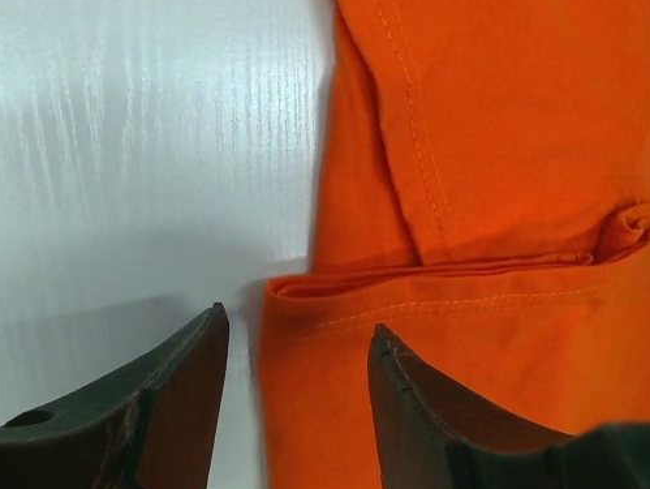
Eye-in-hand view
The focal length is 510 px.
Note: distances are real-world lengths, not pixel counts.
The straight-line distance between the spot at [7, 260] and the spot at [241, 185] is 72 millimetres.
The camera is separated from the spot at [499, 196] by 201 millimetres.
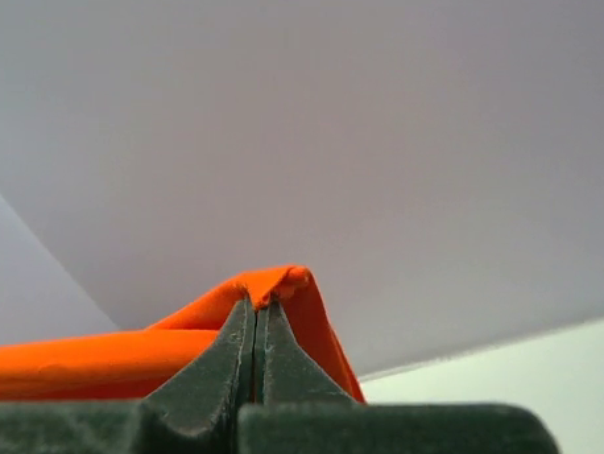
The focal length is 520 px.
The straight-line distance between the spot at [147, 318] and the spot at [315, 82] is 644 millimetres.
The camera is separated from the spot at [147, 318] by 1110 millimetres.
